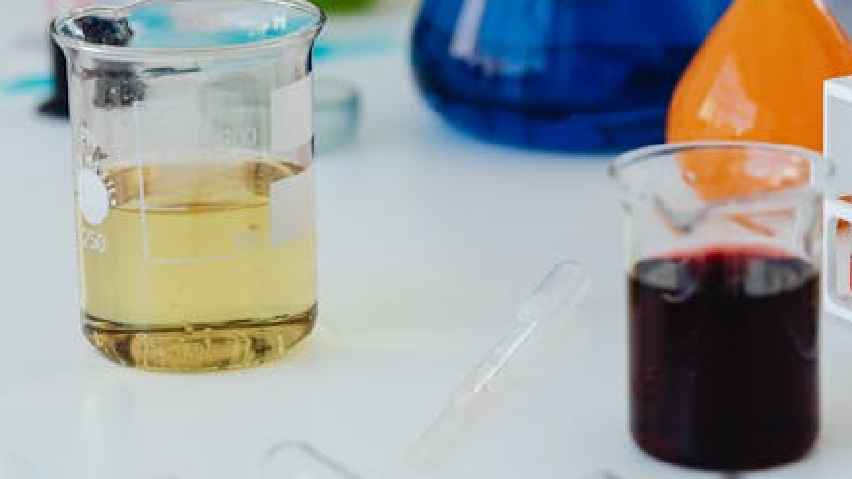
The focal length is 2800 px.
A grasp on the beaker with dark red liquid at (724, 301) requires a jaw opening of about 2 inches.
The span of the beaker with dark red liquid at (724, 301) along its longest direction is 4 inches.
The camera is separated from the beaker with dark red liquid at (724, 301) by 32 inches.
